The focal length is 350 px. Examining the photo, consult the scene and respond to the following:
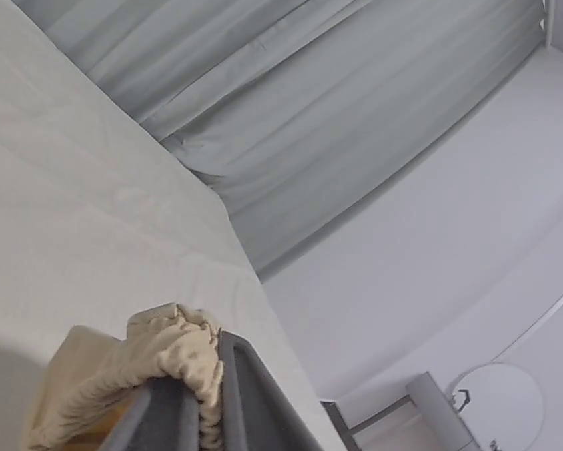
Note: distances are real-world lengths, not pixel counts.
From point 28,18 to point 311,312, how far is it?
2.077 m

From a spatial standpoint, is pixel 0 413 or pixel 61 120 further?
pixel 61 120

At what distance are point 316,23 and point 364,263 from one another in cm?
144.6

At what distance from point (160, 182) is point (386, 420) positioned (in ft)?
7.332

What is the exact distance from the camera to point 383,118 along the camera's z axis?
178.9 cm

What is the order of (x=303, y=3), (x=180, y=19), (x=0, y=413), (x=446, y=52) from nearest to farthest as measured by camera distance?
(x=0, y=413) → (x=180, y=19) → (x=303, y=3) → (x=446, y=52)

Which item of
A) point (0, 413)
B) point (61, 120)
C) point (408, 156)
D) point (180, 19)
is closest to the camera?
point (0, 413)

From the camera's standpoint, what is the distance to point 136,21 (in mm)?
931

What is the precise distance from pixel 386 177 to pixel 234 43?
1.361 m

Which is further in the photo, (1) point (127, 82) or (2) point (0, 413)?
(1) point (127, 82)

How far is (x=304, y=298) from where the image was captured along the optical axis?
221.4 cm

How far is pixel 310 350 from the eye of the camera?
2150 mm

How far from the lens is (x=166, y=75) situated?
1.147 m

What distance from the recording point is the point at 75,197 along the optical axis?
53.2 centimetres

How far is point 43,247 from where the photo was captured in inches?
15.46

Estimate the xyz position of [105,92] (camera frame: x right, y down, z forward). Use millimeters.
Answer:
(-633, -476, 1082)

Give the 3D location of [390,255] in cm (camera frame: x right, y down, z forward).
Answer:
(66.7, 19.0, 216.3)

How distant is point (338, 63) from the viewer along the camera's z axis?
1.414m

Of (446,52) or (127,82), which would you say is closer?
(127,82)

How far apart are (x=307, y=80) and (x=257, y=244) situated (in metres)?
1.009

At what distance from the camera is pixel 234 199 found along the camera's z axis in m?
1.753

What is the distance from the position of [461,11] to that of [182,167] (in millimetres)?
1614

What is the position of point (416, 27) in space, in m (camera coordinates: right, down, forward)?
(0.679, -0.893, 1.456)
